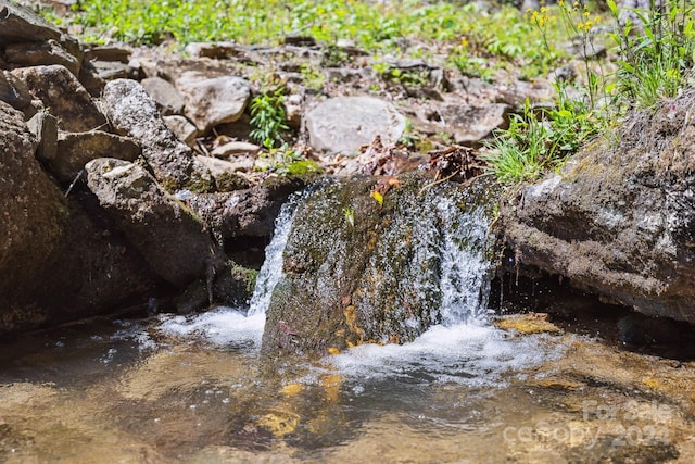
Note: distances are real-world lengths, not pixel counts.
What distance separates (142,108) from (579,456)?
473 centimetres

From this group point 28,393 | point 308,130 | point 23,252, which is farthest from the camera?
point 308,130

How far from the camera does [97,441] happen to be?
2777mm

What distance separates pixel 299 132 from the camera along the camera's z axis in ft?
24.5

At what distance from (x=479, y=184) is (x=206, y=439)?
311 cm

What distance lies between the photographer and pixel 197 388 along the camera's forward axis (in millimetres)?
3438

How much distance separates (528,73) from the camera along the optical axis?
31.6 feet

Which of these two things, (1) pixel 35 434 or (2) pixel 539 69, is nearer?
(1) pixel 35 434

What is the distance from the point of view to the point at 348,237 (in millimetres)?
4922

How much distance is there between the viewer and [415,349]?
4129 millimetres

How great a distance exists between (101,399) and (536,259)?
9.94ft

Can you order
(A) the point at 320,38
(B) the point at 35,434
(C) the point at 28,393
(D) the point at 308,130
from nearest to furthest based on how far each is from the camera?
1. (B) the point at 35,434
2. (C) the point at 28,393
3. (D) the point at 308,130
4. (A) the point at 320,38

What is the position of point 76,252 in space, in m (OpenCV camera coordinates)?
(-2.18, 0.17, 4.73)

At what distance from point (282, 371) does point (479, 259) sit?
1849 millimetres

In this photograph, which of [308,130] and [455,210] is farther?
[308,130]

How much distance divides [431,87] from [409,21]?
2914mm

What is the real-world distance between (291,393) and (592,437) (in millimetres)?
1593

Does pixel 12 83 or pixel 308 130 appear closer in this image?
pixel 12 83

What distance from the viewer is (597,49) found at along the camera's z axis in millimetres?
9984

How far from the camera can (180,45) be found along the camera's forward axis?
29.1 feet

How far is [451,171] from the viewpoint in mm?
5270

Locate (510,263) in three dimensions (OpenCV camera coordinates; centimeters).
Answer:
(128, 25, 461)

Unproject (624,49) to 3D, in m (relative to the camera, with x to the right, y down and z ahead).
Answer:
(1.92, -1.27, 4.09)
